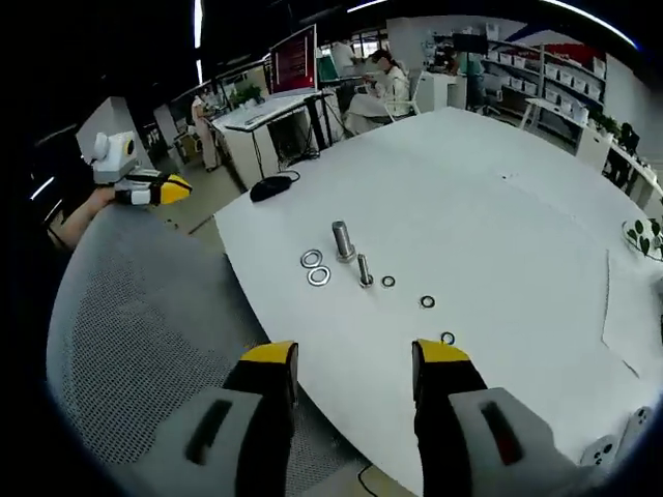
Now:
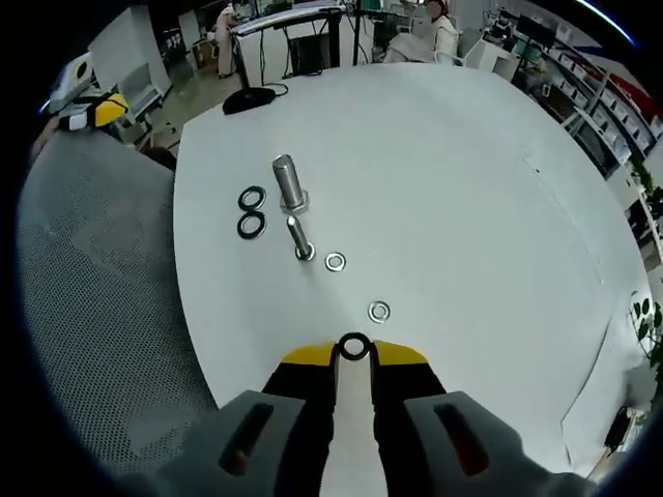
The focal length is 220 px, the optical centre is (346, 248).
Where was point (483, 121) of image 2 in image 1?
[452, 156]
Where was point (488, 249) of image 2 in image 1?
[483, 243]
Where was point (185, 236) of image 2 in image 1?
[262, 296]
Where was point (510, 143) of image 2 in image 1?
[477, 164]
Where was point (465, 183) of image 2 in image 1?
[454, 208]
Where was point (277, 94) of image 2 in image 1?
[292, 180]
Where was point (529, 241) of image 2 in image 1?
[513, 227]
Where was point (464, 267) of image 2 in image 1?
[471, 260]
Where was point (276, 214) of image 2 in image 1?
[334, 264]
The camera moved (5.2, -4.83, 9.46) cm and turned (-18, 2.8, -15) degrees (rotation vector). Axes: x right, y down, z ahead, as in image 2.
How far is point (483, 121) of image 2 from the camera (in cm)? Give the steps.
Match in image 1: (452, 156)
Lens distortion: too large to triangulate
Depth: about 33.6 cm
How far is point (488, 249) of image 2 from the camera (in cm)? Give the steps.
Match in image 1: (483, 243)
Lens distortion: too large to triangulate
Depth: about 21.5 cm
